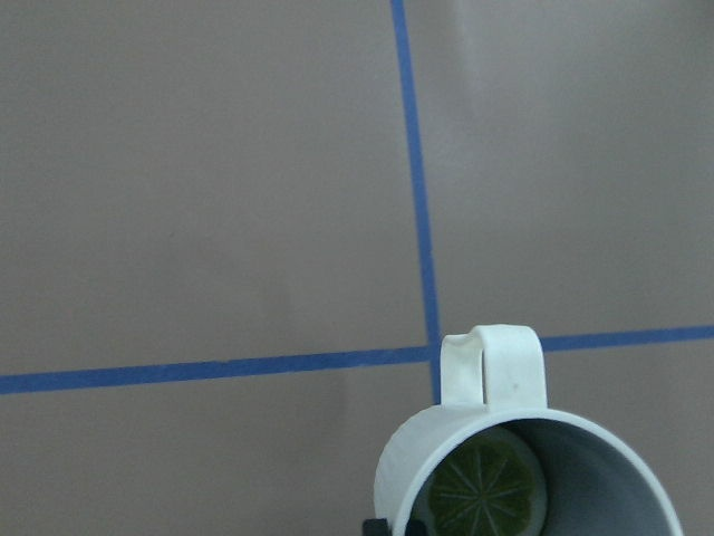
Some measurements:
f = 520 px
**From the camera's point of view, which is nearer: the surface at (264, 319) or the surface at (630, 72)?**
The surface at (264, 319).

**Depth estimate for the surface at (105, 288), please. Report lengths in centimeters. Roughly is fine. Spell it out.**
Thirty centimetres.

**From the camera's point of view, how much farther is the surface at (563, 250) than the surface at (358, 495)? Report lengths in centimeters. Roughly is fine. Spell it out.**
Eight centimetres.

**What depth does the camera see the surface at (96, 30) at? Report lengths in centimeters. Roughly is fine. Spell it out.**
Thirty-four centimetres.

